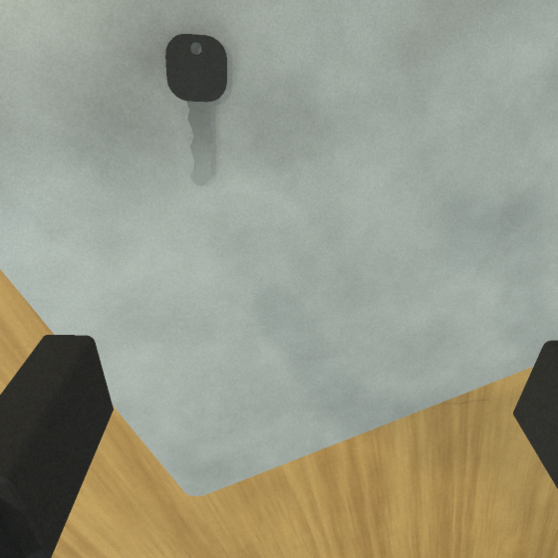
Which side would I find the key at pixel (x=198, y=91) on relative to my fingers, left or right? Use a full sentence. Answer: The lateral correction needed for the key at pixel (x=198, y=91) is to the left.
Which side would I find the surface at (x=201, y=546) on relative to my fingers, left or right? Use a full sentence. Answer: The lateral correction needed for the surface at (x=201, y=546) is to the left.
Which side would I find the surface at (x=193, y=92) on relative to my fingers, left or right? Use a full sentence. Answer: The lateral correction needed for the surface at (x=193, y=92) is to the left.
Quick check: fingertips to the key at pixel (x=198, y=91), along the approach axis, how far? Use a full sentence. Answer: The approach depth from the fingertips to the key at pixel (x=198, y=91) is about 0.091 metres.
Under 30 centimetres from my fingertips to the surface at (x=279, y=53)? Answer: yes
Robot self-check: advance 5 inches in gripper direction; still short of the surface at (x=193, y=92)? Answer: no
